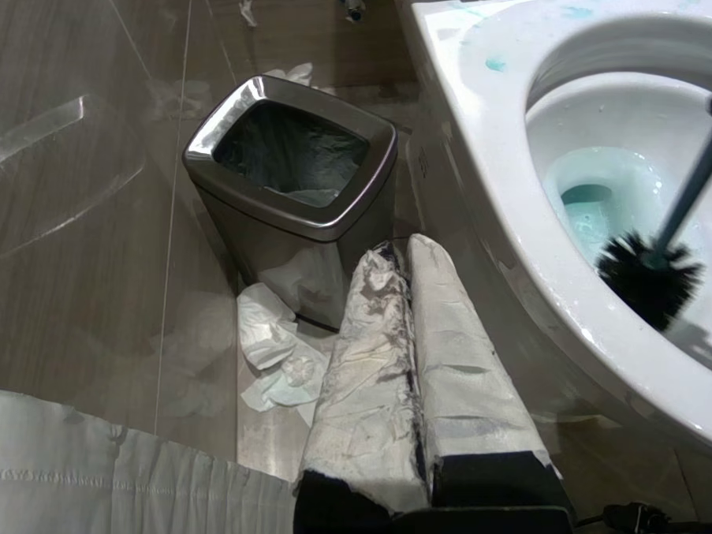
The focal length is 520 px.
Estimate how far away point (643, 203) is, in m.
0.61
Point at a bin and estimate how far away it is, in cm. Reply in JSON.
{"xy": [290, 154], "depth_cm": 71.7}
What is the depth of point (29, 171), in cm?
31.7
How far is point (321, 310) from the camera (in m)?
0.76
